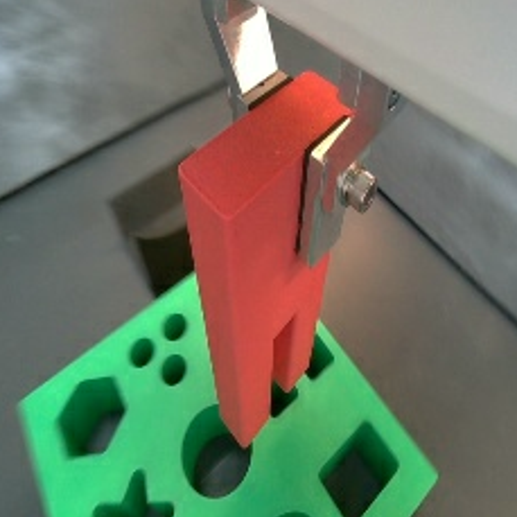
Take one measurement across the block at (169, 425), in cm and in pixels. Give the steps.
Physical size ≈ 28.9 cm
Edges: (23, 425), (398, 425)
Size in the image = 398 - 23 = 375 px
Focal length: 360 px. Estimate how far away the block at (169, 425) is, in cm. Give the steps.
Depth = focal length · physical size / size in the image = 360 · 28.9 / 375 = 27.7 cm
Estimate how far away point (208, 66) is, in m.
0.56
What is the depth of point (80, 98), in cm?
48.4
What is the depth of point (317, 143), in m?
0.12
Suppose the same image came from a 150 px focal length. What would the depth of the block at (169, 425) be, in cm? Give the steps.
Depth = focal length · physical size / size in the image = 150 · 28.9 / 375 = 11.6 cm
